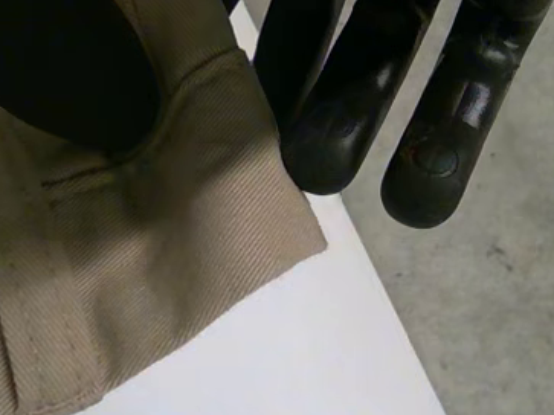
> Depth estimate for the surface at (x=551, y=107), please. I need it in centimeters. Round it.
52
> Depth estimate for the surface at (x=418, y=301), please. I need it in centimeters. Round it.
58
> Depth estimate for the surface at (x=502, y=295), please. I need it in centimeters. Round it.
55
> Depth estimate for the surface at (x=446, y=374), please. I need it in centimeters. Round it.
58
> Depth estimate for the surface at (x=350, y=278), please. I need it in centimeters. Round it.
50
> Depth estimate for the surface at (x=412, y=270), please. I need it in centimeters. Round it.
57
